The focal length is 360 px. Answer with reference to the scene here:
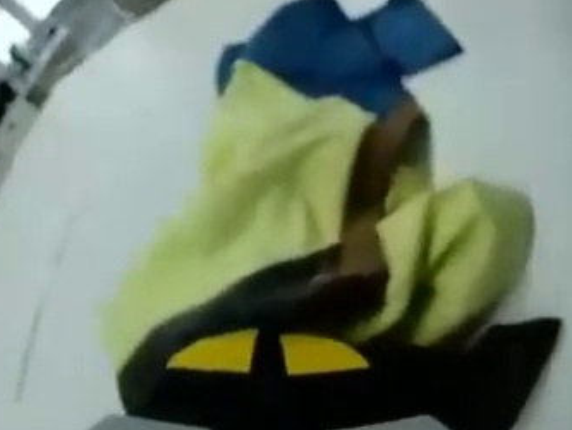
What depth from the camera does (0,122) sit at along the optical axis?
1.681 meters

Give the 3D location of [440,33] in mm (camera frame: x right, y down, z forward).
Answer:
(109, -121, 213)

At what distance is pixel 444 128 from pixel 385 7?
0.444 feet

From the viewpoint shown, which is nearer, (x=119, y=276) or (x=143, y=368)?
(x=143, y=368)

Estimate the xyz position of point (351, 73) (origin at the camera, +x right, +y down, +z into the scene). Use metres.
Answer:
(0.044, -0.092, 0.225)

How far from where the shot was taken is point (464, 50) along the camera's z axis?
199mm

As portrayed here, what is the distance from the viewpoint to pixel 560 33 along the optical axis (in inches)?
6.34

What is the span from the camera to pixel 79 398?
0.243 meters

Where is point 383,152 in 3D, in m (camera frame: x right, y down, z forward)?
(0.050, -0.031, 0.178)

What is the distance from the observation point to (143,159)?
0.352m

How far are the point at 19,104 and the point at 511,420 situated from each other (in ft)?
8.347

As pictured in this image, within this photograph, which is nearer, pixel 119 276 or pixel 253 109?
pixel 253 109

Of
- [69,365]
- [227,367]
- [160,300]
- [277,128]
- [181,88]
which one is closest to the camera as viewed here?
[227,367]

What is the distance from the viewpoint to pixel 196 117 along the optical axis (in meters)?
0.331

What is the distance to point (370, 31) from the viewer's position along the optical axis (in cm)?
25.2

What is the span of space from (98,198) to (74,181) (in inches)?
4.27

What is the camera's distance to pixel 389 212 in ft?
0.559

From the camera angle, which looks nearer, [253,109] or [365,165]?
[365,165]

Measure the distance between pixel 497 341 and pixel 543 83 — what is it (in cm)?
14.3

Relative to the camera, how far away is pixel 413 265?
131mm

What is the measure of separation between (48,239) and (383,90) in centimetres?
43.6

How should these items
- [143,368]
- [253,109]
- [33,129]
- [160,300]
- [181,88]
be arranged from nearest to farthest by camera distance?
[143,368] → [160,300] → [253,109] → [181,88] → [33,129]

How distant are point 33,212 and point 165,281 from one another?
479 millimetres
